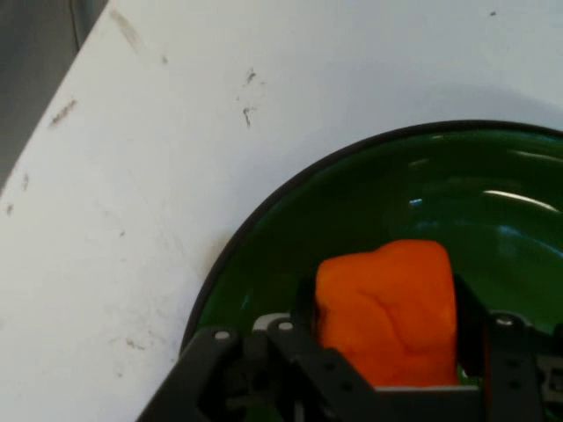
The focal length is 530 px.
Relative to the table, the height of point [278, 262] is two centimetres.
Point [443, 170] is two centimetres above the table.
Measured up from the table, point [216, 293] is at three centimetres.
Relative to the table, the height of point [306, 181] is three centimetres.
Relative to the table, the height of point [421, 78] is zero centimetres.
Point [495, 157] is two centimetres above the table.
